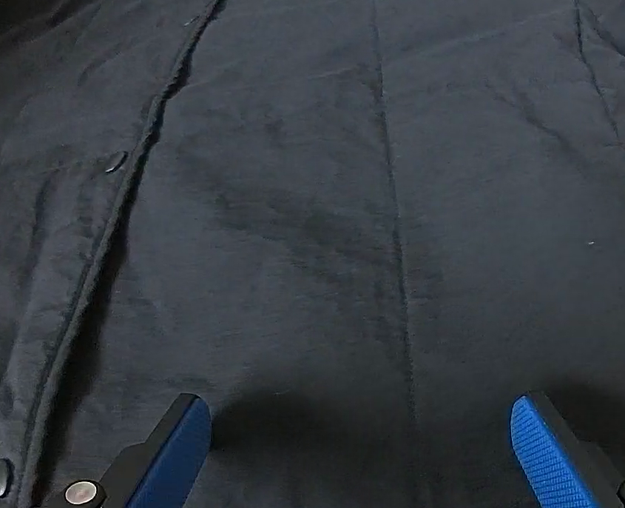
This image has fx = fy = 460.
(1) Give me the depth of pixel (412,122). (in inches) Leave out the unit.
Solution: 8.2
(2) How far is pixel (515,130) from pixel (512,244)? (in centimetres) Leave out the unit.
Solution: 6.1
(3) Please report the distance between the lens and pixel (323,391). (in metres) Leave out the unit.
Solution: 0.147
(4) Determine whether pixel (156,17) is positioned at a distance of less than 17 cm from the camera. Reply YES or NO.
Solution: NO
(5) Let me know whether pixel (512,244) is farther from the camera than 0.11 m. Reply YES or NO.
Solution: YES
